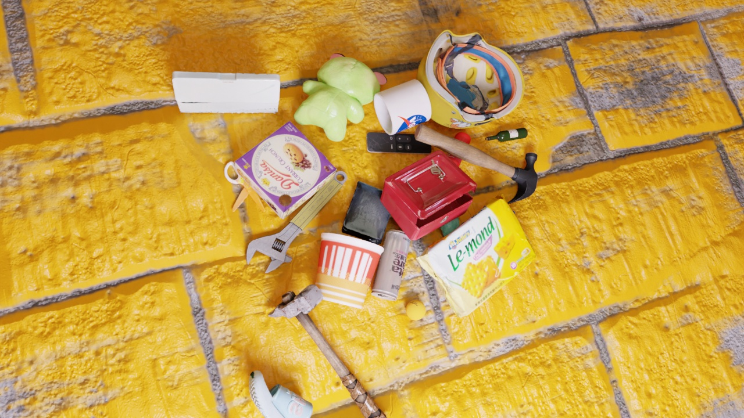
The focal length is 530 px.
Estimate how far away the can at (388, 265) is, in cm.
107.4
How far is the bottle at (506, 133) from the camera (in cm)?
122.8
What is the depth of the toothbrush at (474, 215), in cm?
117.0
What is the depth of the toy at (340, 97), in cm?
112.5
